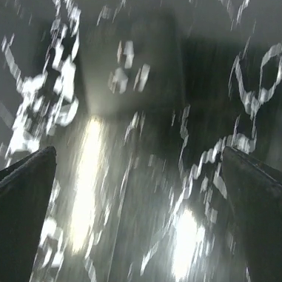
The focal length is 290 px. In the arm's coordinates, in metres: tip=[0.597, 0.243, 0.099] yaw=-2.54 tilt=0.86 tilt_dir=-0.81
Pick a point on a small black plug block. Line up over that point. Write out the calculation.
Small black plug block: pixel (132, 72)
Spot straight below the gripper: (159, 137)
Gap right in the image ≈ -0.020 m
Gap up in the image ≈ 0.052 m
Image right, in the arm's axes = (cos(yaw), sin(yaw)) = (cos(-2.54), sin(-2.54)) = (-0.824, -0.566)
Image up, in the arm's axes = (-sin(yaw), cos(yaw)) = (0.566, -0.824)
Move = gap right * image right + gap up * image up = -0.020 * (-0.824, -0.566) + 0.052 * (0.566, -0.824) = (0.046, -0.032) m
Goal = tip + move = (0.597, 0.243) + (0.046, -0.032) = (0.643, 0.211) m
Distance to move = sqrt(0.046^2 + (-0.032)^2) = 0.056 m
Lined up before moving (within 0.02 m)? 0.056 >= 0.02, so no
